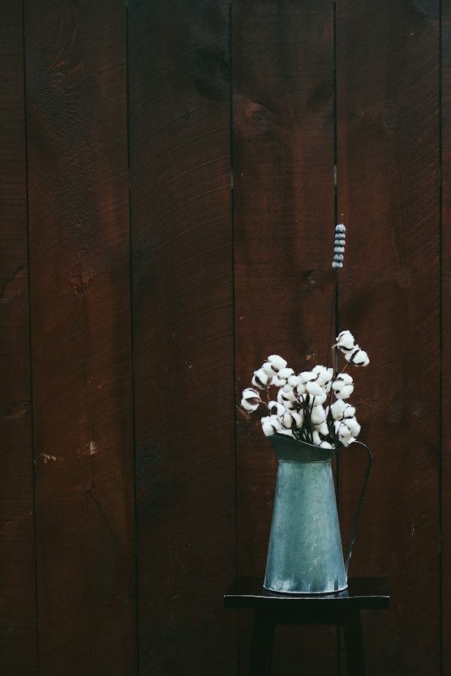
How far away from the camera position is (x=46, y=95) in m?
2.47

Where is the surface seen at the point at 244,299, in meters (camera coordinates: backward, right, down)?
(-2.41, 0.04, -0.09)

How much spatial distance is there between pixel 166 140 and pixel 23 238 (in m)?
0.39

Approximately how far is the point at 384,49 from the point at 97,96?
0.64 meters

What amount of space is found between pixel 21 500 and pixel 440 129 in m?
1.26

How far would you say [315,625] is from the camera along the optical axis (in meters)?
2.35

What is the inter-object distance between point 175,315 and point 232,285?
0.48ft

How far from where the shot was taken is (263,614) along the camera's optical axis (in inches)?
78.4

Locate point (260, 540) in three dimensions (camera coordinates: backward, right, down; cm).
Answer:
(-238, 8, 46)

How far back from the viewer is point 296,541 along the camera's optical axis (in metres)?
2.00

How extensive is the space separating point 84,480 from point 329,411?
67 centimetres

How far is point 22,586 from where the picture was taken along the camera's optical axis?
244cm

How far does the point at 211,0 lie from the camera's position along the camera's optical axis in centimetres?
244

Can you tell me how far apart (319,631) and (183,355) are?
0.70 metres

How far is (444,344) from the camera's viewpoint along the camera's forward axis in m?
2.37

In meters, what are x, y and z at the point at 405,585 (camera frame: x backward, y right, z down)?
(-2.36, 0.41, 0.56)

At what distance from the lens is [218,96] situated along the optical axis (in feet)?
7.96

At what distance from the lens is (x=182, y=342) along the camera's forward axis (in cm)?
242
